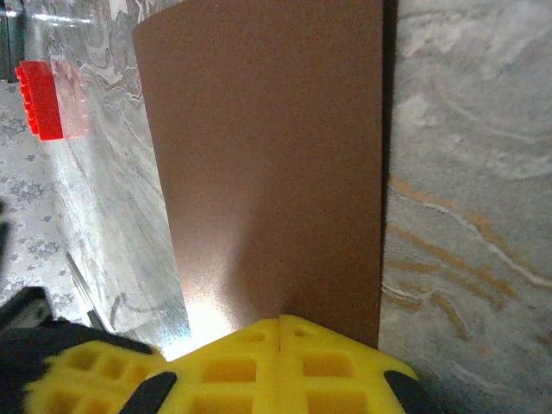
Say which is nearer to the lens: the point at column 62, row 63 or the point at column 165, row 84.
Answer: point at column 165, row 84
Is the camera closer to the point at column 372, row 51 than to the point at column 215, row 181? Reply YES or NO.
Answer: YES
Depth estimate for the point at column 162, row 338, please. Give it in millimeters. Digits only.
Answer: 215
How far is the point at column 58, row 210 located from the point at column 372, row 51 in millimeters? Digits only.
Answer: 633
